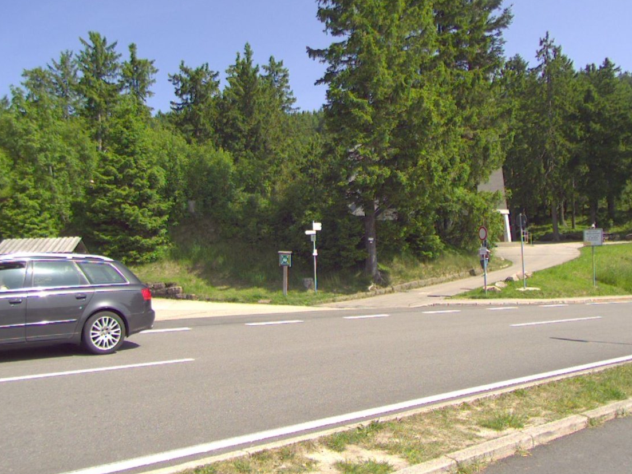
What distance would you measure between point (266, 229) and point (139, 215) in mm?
6741

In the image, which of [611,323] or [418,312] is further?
[418,312]

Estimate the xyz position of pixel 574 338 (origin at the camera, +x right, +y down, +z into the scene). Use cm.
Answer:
(456, 173, 1035)

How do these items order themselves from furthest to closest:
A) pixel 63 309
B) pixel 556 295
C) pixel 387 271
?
1. pixel 387 271
2. pixel 556 295
3. pixel 63 309

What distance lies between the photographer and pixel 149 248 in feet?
95.0

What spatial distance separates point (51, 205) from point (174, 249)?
7.18 m

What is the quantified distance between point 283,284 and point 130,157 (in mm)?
11380

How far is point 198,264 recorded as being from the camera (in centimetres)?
2841

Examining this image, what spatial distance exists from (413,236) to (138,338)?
2383 centimetres

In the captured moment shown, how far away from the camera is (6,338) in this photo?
7.19m

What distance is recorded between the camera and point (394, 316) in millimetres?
13476

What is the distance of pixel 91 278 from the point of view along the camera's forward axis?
30.6 feet

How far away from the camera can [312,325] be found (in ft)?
38.4

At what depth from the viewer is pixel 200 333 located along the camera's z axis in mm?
10082

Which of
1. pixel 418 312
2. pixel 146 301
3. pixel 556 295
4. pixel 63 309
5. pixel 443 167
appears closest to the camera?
pixel 63 309

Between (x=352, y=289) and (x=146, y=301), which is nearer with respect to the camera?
(x=146, y=301)

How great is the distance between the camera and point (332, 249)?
27.1 metres

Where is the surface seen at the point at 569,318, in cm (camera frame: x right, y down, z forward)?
(599, 186, 1384)

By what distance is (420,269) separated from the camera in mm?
29397

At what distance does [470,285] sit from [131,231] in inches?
663

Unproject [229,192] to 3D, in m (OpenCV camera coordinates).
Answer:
(-5.04, -2.44, 32.26)

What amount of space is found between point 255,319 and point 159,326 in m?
4.06

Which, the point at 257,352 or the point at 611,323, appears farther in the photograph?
the point at 611,323
